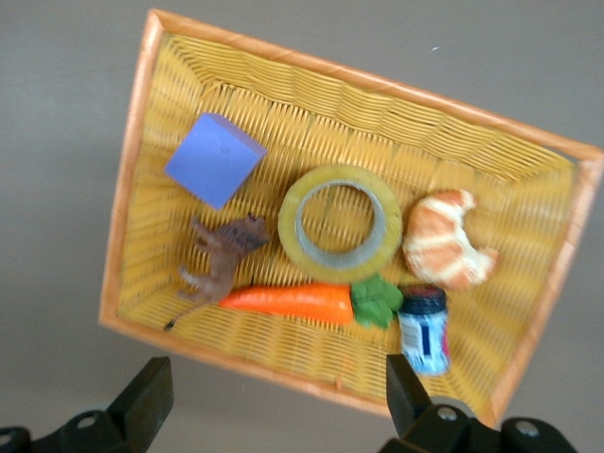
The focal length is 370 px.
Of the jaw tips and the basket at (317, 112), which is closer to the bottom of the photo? the jaw tips
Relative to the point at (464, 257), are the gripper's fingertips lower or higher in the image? lower
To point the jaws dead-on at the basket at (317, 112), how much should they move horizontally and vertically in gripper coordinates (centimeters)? 2.6 centimeters to the right, 14.8 centimeters up
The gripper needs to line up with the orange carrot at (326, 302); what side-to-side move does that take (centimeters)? 3.4 centimeters to the right
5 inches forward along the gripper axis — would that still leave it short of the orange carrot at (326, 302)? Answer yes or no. yes
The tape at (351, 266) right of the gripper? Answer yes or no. yes
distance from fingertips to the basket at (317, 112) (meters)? ~0.257 meters
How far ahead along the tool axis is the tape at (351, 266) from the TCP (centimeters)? ~18.2 centimeters
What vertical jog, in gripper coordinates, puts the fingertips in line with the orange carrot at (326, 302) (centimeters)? 3.6 centimeters down
